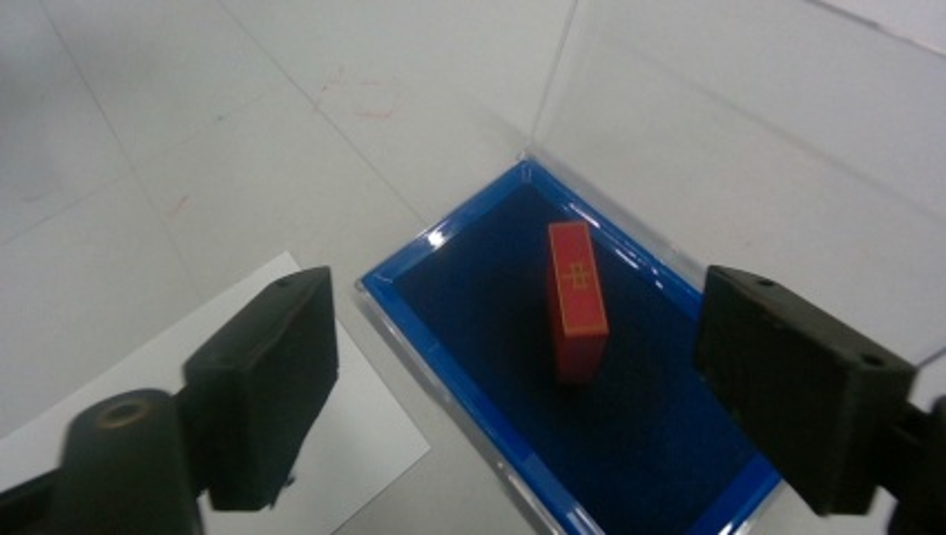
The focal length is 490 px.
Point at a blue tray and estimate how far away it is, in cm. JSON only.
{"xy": [625, 449], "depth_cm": 13.9}
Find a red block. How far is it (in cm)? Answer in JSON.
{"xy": [576, 304], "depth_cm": 11.7}
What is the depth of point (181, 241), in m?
0.215
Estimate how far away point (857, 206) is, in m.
0.186
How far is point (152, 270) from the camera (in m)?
0.210
